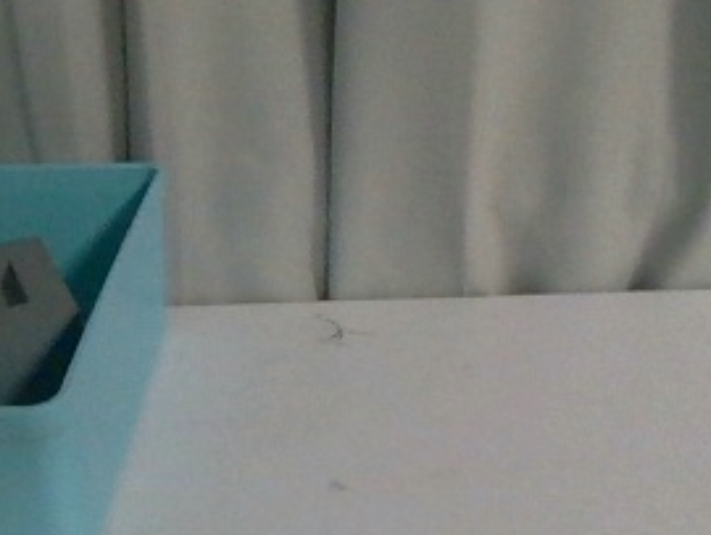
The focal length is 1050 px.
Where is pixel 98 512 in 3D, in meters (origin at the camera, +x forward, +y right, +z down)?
(0.460, -0.115, 0.110)

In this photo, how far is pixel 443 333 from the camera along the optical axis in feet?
2.046

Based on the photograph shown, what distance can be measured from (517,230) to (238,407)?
0.208 metres

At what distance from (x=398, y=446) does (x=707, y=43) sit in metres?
0.278

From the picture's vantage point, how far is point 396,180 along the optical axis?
61.3 centimetres

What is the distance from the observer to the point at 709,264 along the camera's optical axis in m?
0.659

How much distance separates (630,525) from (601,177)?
0.224m

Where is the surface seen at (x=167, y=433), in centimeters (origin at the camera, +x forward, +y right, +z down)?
(53.9, -9.8, 8.6)

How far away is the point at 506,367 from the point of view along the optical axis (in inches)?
23.34

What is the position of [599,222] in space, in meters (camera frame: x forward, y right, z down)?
(0.641, 0.146, -0.027)

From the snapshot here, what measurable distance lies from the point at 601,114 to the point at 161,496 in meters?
0.321

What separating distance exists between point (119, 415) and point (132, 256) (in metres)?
0.077

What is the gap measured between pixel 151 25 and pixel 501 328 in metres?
0.264

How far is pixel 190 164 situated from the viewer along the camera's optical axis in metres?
0.599

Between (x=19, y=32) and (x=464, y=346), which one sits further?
(x=464, y=346)

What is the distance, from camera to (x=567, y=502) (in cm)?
49.4

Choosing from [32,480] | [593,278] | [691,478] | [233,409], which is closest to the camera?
[32,480]

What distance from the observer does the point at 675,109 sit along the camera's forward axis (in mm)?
614

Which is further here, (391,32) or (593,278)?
(593,278)

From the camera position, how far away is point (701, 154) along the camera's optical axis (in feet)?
2.038

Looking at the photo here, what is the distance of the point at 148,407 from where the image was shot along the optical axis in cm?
55.9

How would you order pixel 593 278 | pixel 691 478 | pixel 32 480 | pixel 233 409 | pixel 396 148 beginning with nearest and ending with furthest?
pixel 32 480
pixel 691 478
pixel 233 409
pixel 396 148
pixel 593 278

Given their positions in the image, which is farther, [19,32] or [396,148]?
[396,148]
